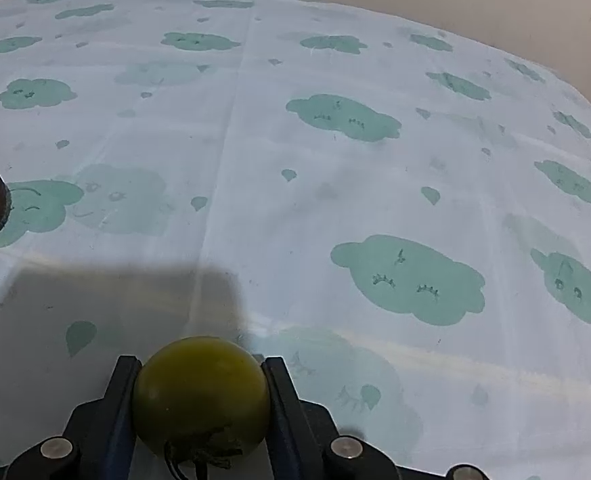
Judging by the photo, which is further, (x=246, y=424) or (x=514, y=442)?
(x=514, y=442)

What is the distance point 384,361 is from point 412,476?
6.6cm

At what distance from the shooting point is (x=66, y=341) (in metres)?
0.122

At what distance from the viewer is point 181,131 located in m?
0.215

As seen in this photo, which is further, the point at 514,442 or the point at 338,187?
the point at 338,187

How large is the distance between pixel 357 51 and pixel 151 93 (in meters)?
0.195

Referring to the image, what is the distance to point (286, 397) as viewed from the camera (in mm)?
94

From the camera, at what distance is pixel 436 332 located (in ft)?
0.502

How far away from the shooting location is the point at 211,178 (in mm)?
190

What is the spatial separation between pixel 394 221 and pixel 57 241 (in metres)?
0.149

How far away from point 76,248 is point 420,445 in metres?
0.147

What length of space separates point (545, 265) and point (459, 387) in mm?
101

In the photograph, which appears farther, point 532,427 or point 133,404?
point 532,427

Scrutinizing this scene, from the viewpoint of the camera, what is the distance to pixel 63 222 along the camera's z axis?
0.157 metres

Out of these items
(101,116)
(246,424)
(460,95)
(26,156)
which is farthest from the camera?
(460,95)

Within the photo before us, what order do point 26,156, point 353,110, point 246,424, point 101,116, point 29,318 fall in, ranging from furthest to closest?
point 353,110 → point 101,116 → point 26,156 → point 29,318 → point 246,424

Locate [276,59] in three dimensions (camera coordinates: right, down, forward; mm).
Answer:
(-9, -139, 302)

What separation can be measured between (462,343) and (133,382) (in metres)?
0.122

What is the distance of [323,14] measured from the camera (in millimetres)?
420

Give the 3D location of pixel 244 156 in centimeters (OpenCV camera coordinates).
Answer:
(-2.5, -4.2, 20.7)

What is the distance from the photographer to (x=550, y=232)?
21.7 cm

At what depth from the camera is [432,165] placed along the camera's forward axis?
0.233 metres

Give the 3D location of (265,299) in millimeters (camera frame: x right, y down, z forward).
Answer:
(-11, 21, 149)
